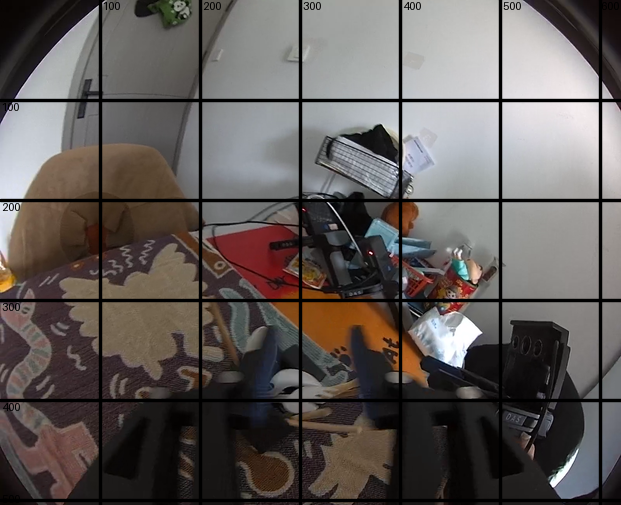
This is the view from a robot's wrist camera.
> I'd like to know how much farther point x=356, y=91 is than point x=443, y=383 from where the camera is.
478 millimeters
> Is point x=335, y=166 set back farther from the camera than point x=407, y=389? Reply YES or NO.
YES
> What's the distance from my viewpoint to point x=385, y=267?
463 millimeters
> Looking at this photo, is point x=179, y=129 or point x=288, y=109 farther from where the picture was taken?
Point x=179, y=129
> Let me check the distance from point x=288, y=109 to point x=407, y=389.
1031 millimeters
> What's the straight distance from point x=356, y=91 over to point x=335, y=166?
341 millimeters
